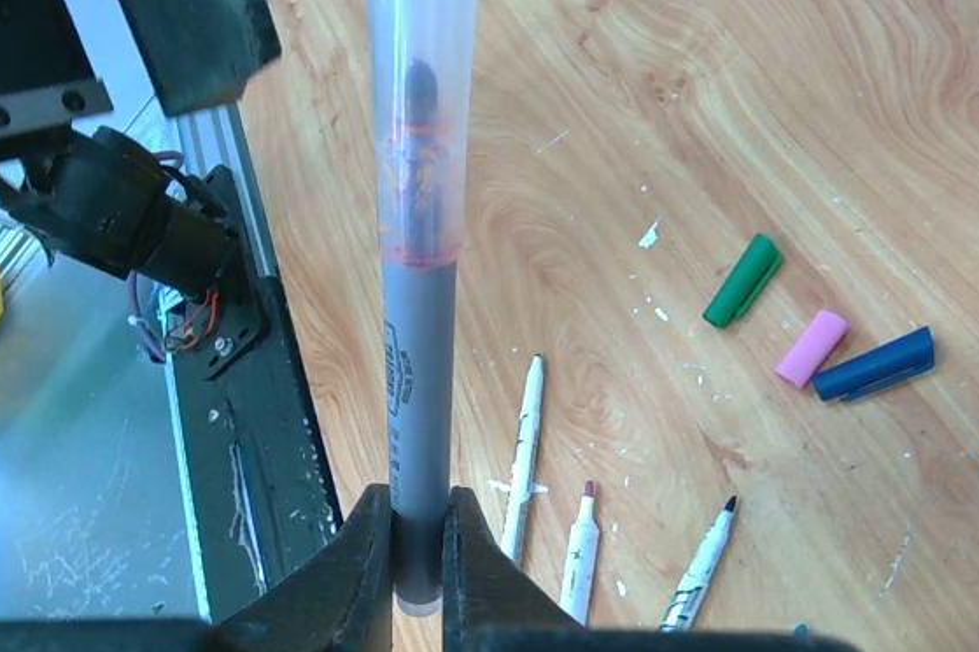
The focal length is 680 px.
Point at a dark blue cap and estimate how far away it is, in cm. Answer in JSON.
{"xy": [904, 358], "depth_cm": 24.3}
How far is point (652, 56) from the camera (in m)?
0.357
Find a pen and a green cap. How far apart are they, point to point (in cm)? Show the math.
Pen: pixel (697, 584), depth ≈ 26.6 cm
Green cap: pixel (757, 265), depth ≈ 28.5 cm
Offset in the image plane ≈ 13.3 cm
Depth offset = 28.5 − 26.6 = 1.9 cm
Straight-line distance = √(offset in the image plane² + depth offset²) = √(13.3² + 1.9²) = 13.4 cm
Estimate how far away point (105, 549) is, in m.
0.539
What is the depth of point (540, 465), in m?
0.331
